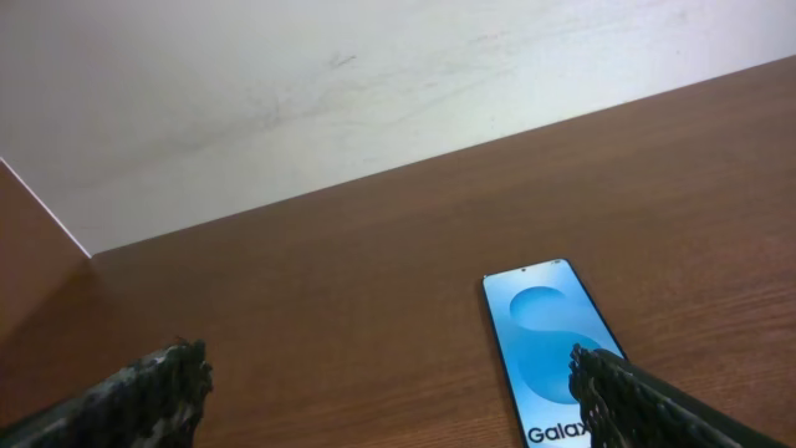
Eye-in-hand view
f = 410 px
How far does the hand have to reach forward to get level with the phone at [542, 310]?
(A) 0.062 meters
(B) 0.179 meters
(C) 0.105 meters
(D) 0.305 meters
B

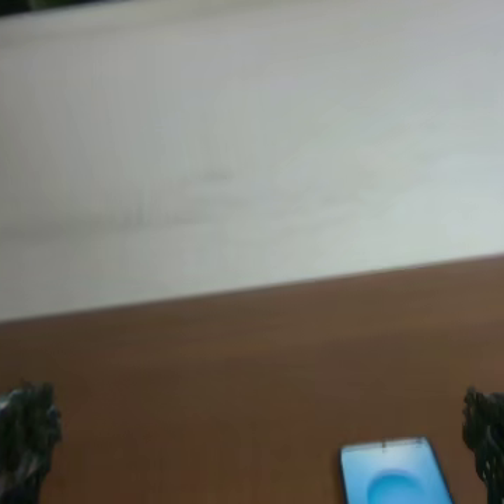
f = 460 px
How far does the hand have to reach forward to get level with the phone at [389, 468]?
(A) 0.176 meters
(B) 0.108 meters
A

